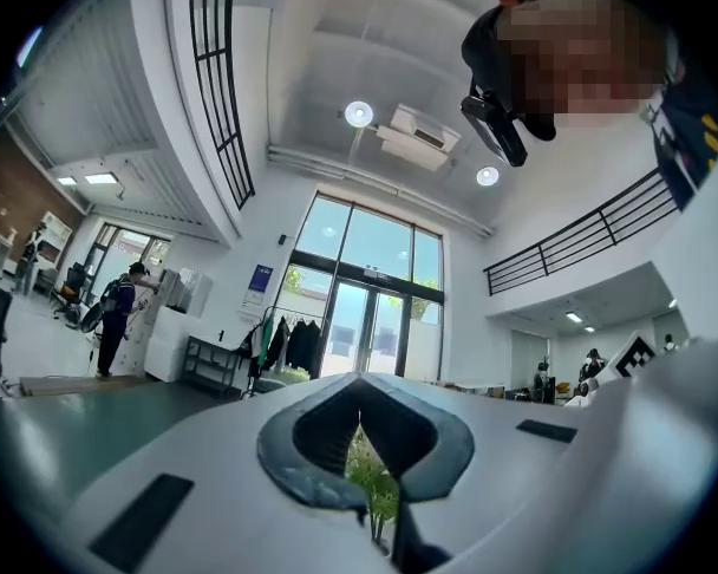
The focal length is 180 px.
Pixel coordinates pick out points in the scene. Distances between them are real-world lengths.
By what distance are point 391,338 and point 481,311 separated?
252.9 centimetres

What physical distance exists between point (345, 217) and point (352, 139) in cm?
203.1

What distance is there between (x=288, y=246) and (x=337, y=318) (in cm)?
160.4

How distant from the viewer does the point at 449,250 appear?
14.070ft

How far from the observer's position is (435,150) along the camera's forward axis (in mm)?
3145

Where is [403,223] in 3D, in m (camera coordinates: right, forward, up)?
(1.160, 4.478, 1.665)

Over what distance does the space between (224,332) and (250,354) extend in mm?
623

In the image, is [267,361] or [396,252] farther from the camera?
[396,252]

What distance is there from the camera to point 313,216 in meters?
3.80

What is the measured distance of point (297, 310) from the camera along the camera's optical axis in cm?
310.0

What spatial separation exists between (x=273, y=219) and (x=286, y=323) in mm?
2045

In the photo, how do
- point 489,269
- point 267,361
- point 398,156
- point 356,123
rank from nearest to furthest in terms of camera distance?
point 267,361 → point 356,123 → point 398,156 → point 489,269

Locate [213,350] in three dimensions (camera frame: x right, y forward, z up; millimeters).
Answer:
(-2108, 2081, -908)

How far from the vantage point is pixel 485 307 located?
4052 mm

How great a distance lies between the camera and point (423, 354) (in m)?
3.52

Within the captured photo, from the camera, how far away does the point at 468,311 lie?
3.86m

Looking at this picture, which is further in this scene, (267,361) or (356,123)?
(356,123)

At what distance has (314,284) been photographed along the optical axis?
3.35 m

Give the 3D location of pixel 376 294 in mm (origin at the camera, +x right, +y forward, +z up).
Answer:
(352, 3647, -158)

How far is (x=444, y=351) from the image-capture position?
354.6 cm

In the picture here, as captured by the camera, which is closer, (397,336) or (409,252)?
(397,336)

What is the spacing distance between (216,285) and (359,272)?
2.63 m

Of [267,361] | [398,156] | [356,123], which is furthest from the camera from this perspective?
[398,156]
